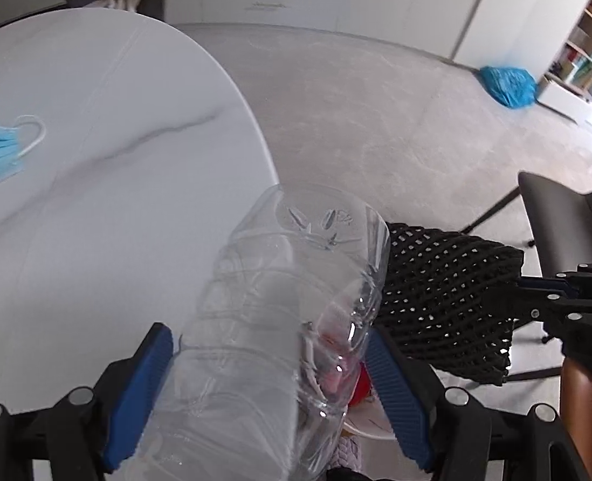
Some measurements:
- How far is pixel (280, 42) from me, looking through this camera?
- 161.8 centimetres.
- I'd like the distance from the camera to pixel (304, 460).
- 12.0 centimetres.
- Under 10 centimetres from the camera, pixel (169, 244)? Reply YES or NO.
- NO.
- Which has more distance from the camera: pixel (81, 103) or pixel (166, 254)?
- Pixel (81, 103).
